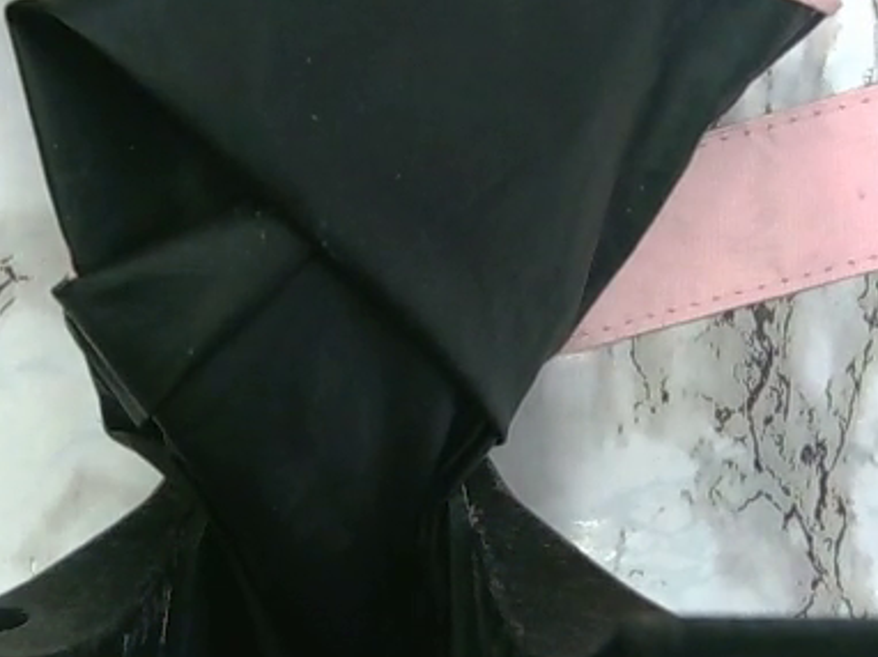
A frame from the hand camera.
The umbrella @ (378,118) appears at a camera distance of 3 inches.
